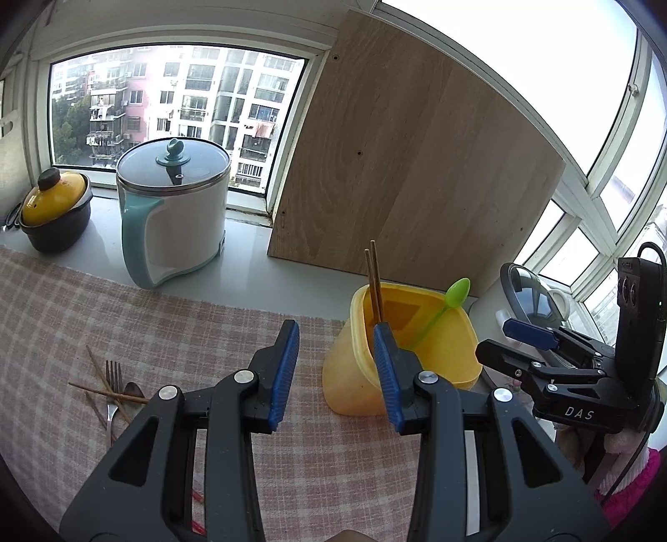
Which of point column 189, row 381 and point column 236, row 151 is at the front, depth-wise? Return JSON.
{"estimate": "point column 189, row 381"}
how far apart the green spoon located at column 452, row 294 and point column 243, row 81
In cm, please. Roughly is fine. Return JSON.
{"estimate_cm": 46}
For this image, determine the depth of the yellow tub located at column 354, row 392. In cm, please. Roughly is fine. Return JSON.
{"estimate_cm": 22}
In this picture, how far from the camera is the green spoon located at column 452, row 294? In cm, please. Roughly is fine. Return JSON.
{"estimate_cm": 27}
